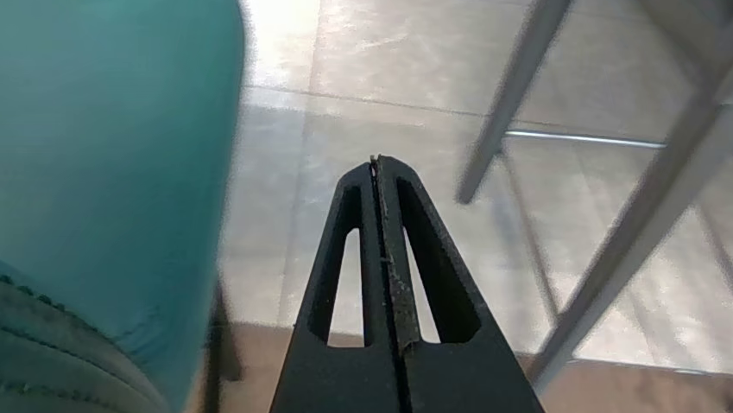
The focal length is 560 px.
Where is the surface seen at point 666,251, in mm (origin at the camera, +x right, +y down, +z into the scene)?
(608, 92, 1172)

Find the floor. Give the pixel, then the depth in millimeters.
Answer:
[380, 40], 1519 millimeters

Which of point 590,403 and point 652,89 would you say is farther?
point 652,89

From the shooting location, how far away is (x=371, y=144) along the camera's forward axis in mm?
1230

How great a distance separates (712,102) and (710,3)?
101 mm

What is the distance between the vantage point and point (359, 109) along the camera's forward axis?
4.271 feet

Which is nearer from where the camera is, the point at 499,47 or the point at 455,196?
the point at 455,196

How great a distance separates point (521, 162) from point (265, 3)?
0.834 metres

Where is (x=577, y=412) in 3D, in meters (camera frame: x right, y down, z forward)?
(0.330, 0.324, 0.902)

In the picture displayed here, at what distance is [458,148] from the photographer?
127.5 cm

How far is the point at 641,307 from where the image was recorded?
1068mm

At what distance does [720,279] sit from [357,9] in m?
1.119

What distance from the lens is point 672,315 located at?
1066 millimetres

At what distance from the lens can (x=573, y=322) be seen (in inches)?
29.62

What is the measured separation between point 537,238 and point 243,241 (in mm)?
578

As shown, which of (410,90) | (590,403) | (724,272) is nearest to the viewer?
(590,403)

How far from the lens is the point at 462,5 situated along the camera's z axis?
172.9cm

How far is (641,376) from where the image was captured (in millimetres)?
967
